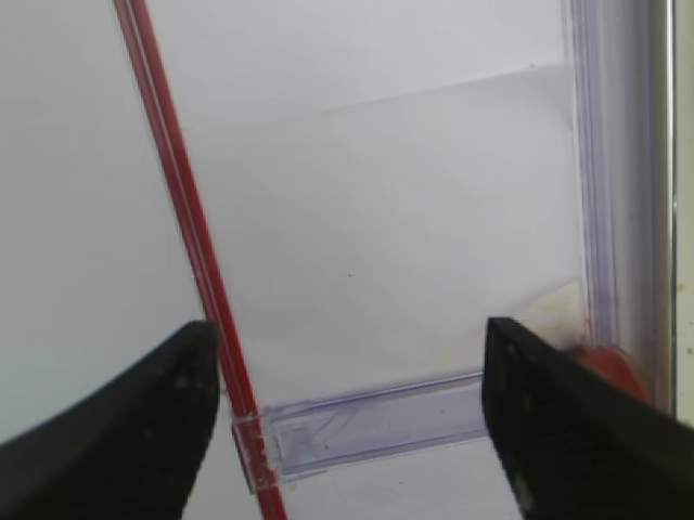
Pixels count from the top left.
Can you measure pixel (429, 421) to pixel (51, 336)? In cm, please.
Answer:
17.2 cm
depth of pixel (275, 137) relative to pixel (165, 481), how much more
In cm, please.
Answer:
11.8 cm
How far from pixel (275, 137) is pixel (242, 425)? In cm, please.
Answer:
13.3 cm
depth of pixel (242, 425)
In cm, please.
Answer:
24.5 cm
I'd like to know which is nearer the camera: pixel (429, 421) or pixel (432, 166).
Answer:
pixel (432, 166)
